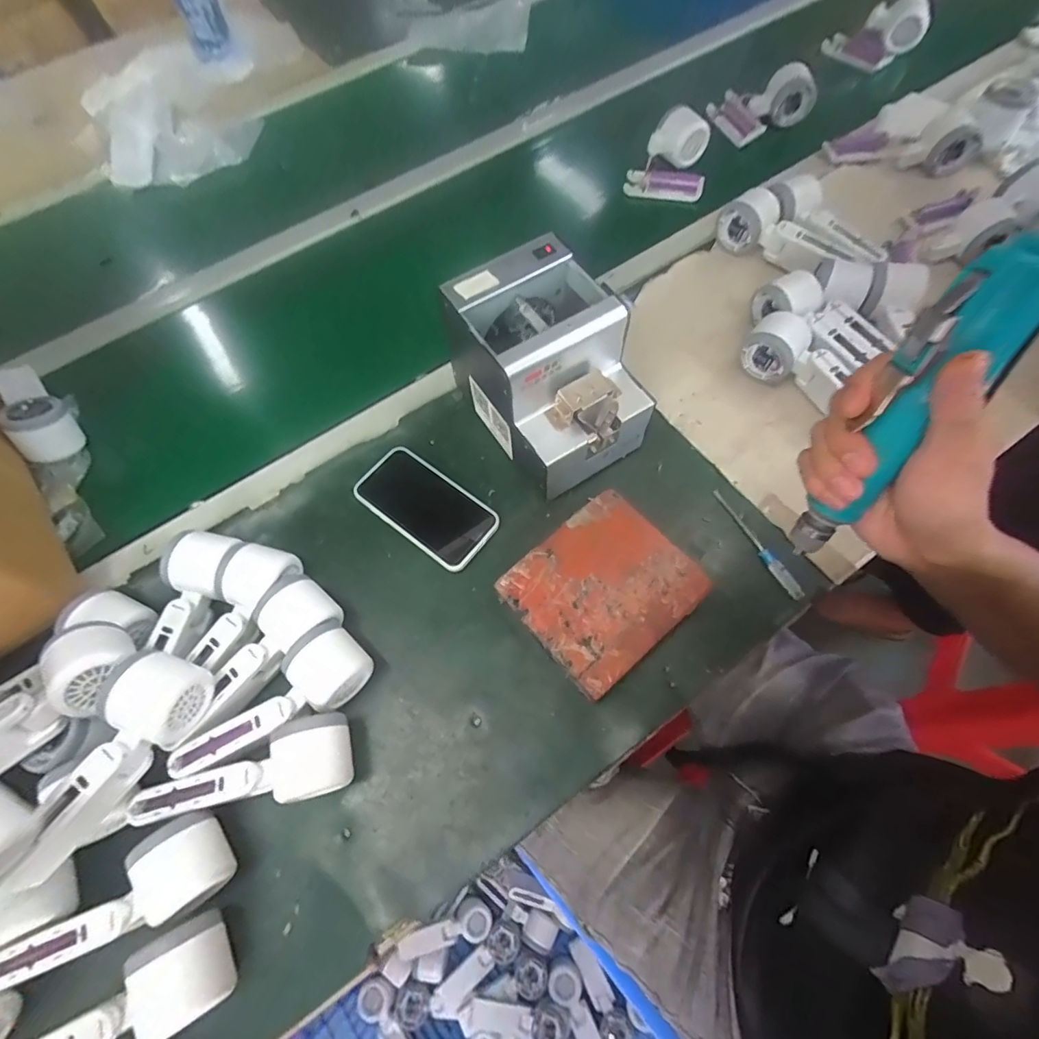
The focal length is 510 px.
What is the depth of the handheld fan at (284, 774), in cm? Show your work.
Edges: (126, 808), (353, 751)
Physical span across the line of sight: about 18.7 cm
Apparent span = sqrt((353 - 126)^2 + (808 - 751)^2) = 234 px
Distance from the camera = focal length * physical span / apparent span = 510 * 18.7 / 234 = 40.8 cm
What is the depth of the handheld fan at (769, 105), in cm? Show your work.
Edges: (714, 127), (816, 82)
Physical span across the line of sight: about 15.7 cm
Apparent span = sqrt((816 - 714)^2 + (127 - 82)^2) = 111 px
Distance from the camera = focal length * physical span / apparent span = 510 * 15.7 / 111 = 72.1 cm
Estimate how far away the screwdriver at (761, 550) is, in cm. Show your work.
Edges: (713, 495), (803, 599)
Physical span across the line of sight: about 13.1 cm
Apparent span = sqrt((803 - 713)^2 + (599 - 495)^2) = 138 px
Distance from the camera = focal length * physical span / apparent span = 510 * 13.1 / 138 = 48.4 cm
